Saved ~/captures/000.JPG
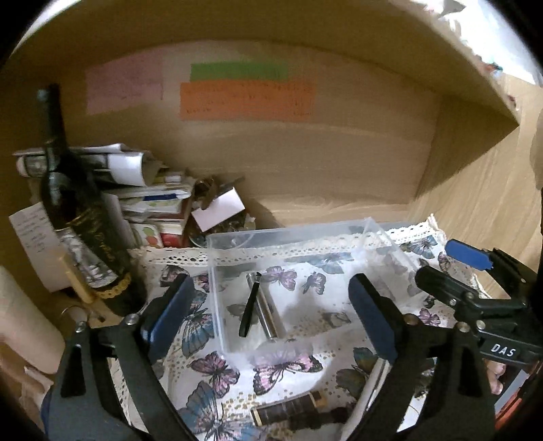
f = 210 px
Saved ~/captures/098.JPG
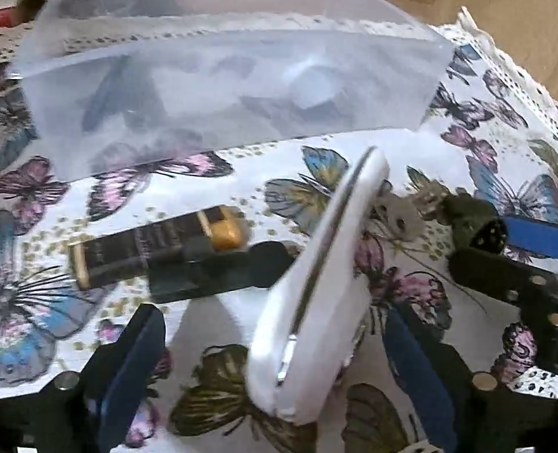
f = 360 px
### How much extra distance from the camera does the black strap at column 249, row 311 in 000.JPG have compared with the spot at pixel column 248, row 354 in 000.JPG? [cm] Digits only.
10

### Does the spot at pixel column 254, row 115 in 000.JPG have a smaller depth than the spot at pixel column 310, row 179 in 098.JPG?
no

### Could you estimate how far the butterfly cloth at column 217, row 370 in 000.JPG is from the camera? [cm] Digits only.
18

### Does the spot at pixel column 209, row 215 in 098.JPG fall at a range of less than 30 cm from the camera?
yes

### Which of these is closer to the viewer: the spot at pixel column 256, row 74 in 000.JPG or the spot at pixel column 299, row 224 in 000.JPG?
spot at pixel column 256, row 74 in 000.JPG

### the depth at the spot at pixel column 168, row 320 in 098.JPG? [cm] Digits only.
14

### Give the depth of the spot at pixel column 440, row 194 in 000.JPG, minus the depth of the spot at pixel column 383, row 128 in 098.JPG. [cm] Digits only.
12

